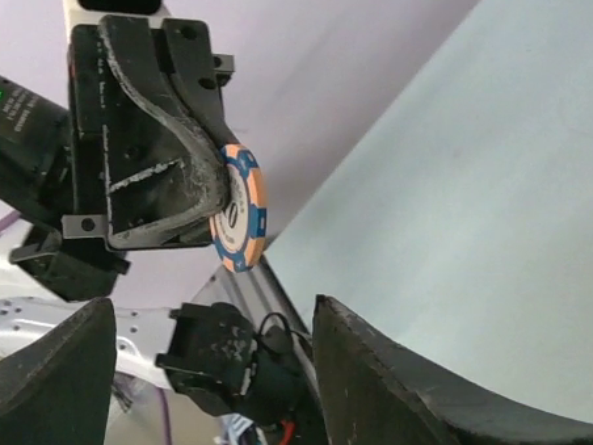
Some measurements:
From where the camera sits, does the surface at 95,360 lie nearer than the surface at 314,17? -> Yes.
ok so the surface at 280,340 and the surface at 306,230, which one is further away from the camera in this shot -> Probably the surface at 306,230.
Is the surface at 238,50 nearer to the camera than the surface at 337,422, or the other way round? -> the surface at 337,422
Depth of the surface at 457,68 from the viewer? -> About 69 centimeters from the camera.
